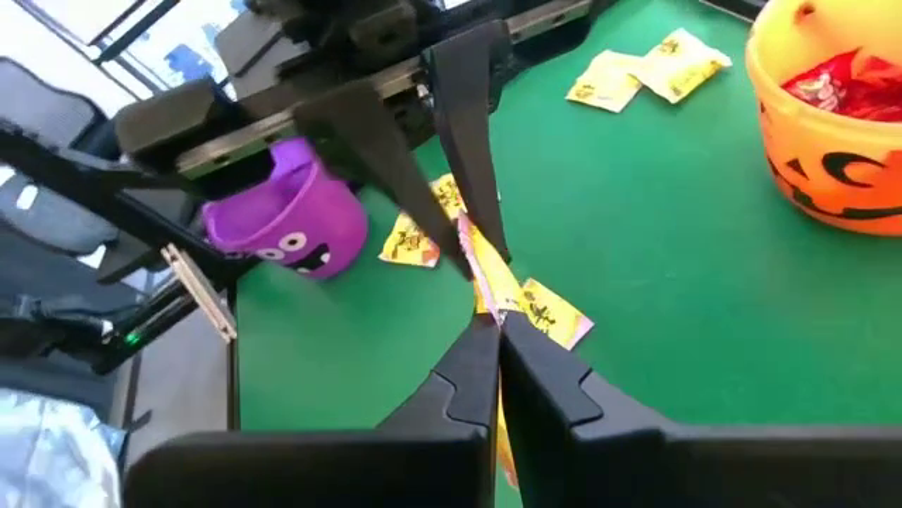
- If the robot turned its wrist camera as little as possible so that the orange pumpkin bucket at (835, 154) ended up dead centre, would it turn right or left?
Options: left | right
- right
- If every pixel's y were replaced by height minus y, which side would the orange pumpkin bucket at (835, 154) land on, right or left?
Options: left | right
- right
